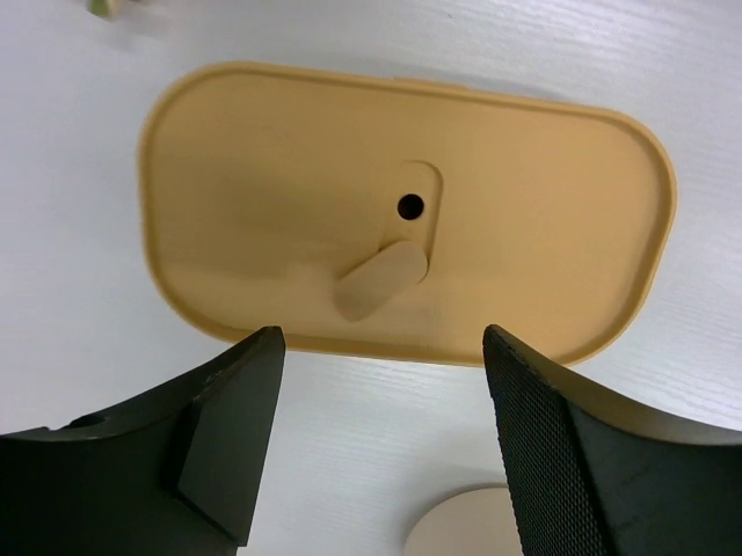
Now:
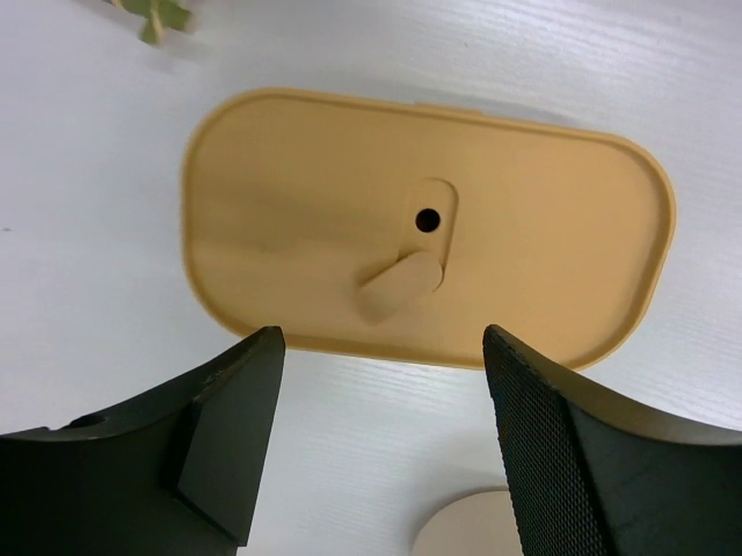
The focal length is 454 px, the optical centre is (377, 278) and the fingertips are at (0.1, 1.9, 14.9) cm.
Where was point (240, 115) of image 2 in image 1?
[203, 91]
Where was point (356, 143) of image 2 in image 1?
[330, 122]
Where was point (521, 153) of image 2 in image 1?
[510, 131]
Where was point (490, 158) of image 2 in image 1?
[477, 137]
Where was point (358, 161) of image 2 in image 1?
[333, 142]
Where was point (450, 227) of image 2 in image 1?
[435, 214]
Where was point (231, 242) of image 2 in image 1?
[196, 232]
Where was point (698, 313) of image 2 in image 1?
[697, 300]
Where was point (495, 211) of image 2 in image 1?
[483, 195]
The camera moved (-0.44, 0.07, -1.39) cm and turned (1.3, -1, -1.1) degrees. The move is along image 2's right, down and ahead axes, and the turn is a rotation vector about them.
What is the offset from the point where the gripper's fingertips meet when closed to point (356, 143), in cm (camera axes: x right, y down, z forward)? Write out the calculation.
Match in image 1: (330, 122)
Lens distortion: small
With the camera's turn undone = (330, 122) rotated by (-1.3, 1, 1.1) degrees = (341, 133)
Shift in x = 341 − 356 = -15 px
Pixels from centre = 341 − 377 = -36 px
Depth = (focal length × move right − pixels from centre × move ahead) ÷ shift = (454 × (-0.44) − (-36) × (-1.39)) ÷ (-15) = (-199.76 − 50.04) ÷ (-15) = -249.8 ÷ (-15) = 16.7 cm
Right of the camera = (x − centre x) × depth ÷ focal length = (356 − 377) × 16.7 ÷ 454 = -0.8 cm
Down from the camera = (y − centre y) × depth ÷ focal length = (143 − 278) × 16.7 ÷ 454 = -5.0 cm
Offset = (right, down, depth) − fingertips = (-0.8, -5.0, 16.7) − (0.1, 1.9, 14.9) = (-0.9, -6.9, 1.8) cm
Would closing now pinch that exact spot? no
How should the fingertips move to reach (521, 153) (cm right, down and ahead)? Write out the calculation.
Match in image 1: (510, 131)
Lens distortion: small
With the camera's turn undone = (510, 131) rotated by (-1.3, 1, 1.1) degrees = (520, 144)
Shift in y = 144 − 153 = -9 px, too small to triangulate
Depth by eye ≈ 16.9 cm
Right of the camera = (x − centre x) × depth ÷ focal length = (521 − 377) × 16.9 ÷ 454 = 5.4 cm
Down from the camera = (y − centre y) × depth ÷ focal length = (153 − 278) × 16.9 ÷ 454 = -4.7 cm
Offset = (right, down, depth) − fingertips = (5.4, -4.7, 16.9) − (0.1, 1.9, 14.9) = (5.3, -6.6, 2.0) cm
Would closing now pinch that exact spot? no
